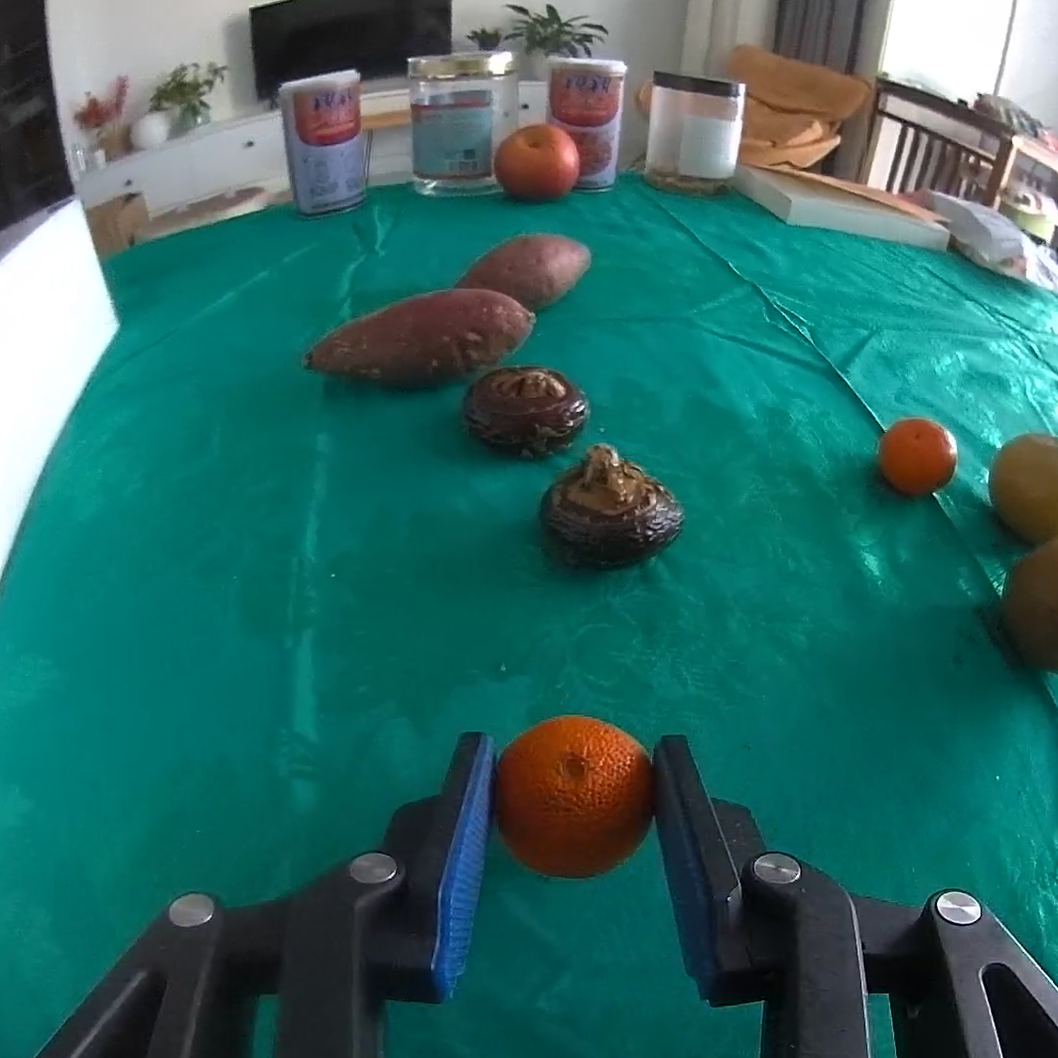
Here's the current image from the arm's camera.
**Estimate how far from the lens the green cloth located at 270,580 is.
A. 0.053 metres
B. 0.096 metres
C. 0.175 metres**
C.

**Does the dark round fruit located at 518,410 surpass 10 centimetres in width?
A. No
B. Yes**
A.

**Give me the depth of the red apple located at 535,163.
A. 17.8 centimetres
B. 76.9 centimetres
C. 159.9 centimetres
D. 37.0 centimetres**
D.

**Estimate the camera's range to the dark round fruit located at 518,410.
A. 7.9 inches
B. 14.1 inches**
A.

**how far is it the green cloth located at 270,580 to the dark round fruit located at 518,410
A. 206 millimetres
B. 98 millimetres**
B.

